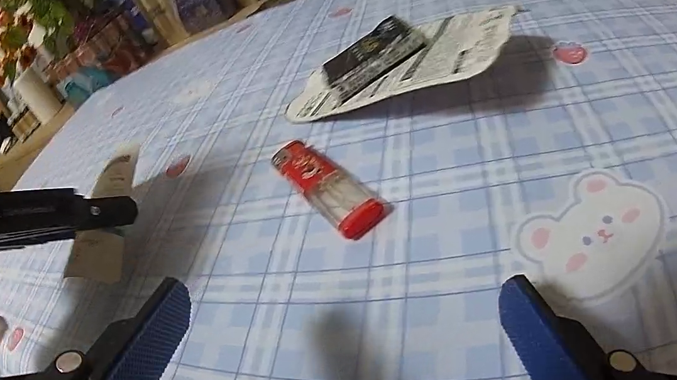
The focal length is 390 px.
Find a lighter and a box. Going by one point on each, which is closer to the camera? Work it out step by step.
Lighter: pixel (330, 189), depth ≈ 18.7 cm
Box: pixel (377, 54), depth ≈ 22.3 cm
Compare the depths: 18.7 < 22.3
Closer: lighter
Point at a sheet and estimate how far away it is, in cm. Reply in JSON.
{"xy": [446, 54], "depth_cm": 19.0}
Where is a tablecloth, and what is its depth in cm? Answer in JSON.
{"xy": [471, 274], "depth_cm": 13.6}
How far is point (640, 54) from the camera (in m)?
0.186
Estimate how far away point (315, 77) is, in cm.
29.4
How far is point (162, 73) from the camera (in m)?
0.536
